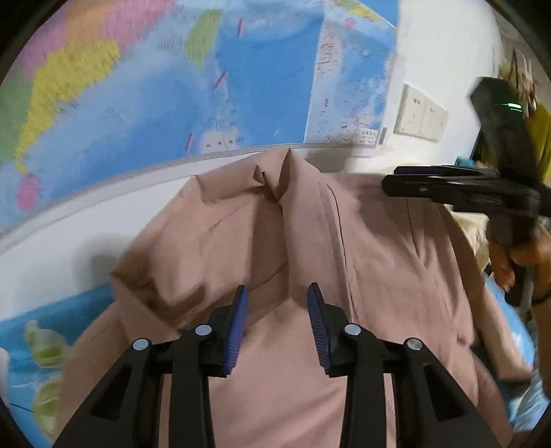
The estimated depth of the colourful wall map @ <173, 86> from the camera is 14.0 cm.
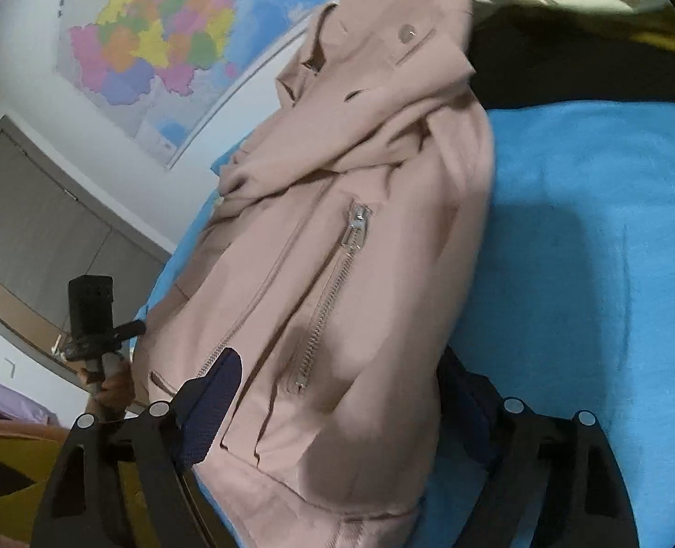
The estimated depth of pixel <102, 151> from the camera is 74.2 cm.
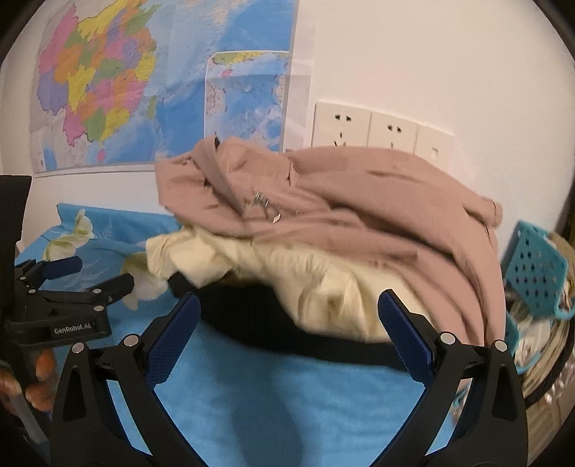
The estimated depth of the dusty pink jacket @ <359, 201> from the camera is 22.6 cm.
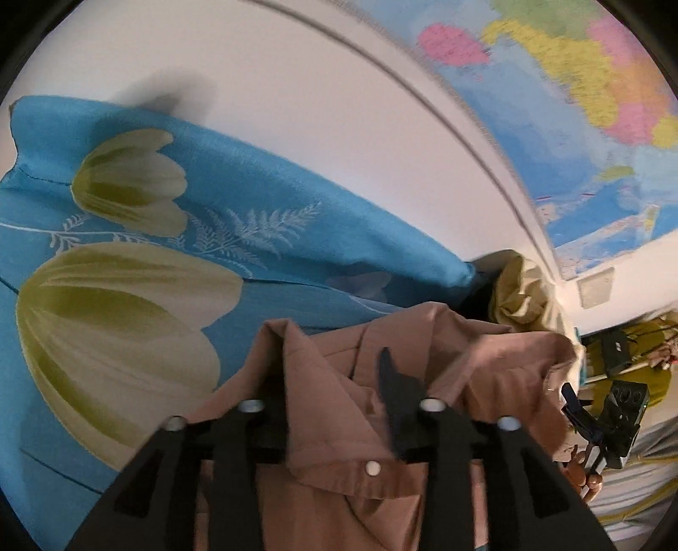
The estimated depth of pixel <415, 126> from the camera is 14.6 cm.
